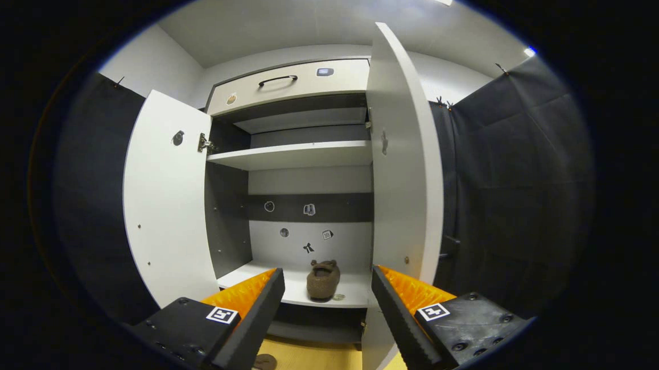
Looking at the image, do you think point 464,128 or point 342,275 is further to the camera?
point 464,128

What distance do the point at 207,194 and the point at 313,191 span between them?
15.24 inches

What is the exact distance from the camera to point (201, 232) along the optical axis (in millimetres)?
407

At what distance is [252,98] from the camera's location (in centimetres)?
43.1

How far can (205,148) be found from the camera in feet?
1.405

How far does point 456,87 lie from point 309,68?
1439 millimetres

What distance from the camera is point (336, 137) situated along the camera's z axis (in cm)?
70.5

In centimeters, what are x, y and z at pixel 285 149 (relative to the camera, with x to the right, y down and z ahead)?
(-10.5, -9.8, 42.3)

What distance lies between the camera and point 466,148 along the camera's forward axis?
89.9 cm

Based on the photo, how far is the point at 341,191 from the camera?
0.686m

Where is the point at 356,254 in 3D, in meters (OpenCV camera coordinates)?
(0.106, 0.305, 0.655)

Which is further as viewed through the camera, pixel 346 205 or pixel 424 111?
pixel 346 205

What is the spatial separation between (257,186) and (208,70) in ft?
5.463

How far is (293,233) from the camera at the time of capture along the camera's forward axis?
27.28 inches

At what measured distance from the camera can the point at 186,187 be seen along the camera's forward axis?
364 mm

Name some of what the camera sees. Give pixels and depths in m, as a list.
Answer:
- cabinet shelf (352, 292): 0.445 m

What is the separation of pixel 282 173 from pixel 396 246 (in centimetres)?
60.4

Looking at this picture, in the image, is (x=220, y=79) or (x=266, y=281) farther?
(x=220, y=79)
